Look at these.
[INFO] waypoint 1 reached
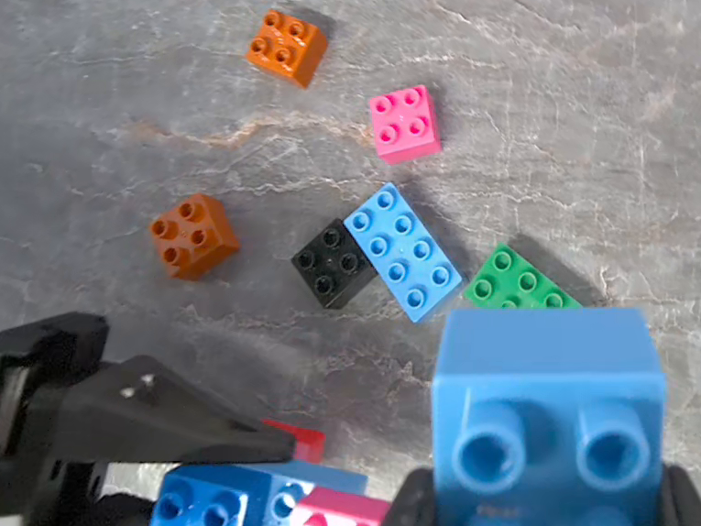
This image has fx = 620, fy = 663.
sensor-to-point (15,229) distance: 43 cm
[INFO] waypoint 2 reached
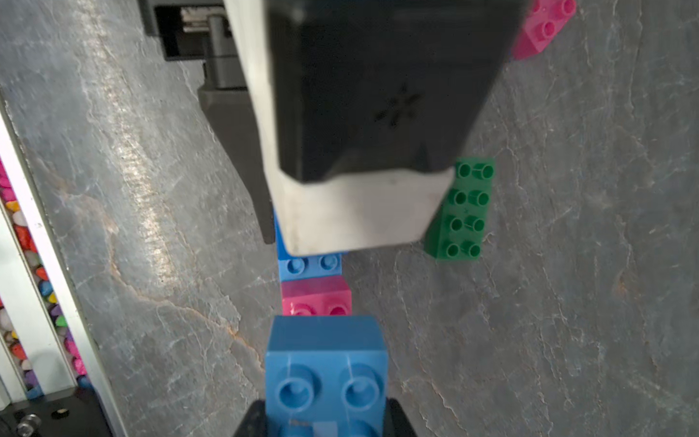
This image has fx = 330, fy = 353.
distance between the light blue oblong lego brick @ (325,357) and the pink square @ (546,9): 23 cm
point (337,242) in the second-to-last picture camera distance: 34 cm
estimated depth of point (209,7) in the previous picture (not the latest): 41 cm
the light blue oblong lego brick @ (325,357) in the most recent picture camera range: 8 cm
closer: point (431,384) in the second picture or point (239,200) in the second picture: point (239,200) in the second picture
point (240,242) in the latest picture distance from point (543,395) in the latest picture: 29 cm
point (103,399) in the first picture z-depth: 24 cm
